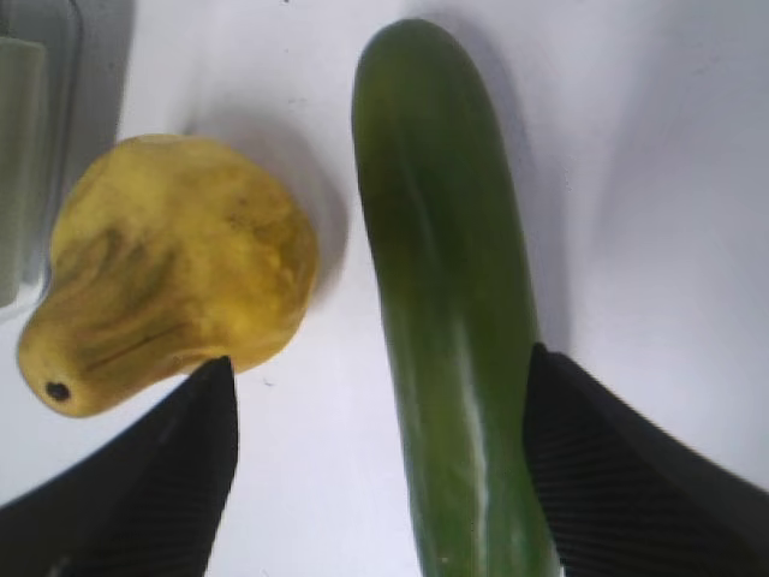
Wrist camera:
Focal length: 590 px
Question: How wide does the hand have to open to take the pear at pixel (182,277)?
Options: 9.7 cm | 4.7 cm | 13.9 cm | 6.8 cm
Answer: 6.8 cm

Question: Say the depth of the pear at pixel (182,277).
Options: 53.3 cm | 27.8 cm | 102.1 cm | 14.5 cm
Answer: 14.5 cm

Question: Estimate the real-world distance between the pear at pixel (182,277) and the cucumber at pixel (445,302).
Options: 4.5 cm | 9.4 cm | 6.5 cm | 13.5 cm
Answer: 6.5 cm

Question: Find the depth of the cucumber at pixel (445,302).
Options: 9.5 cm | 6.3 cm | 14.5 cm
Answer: 14.5 cm

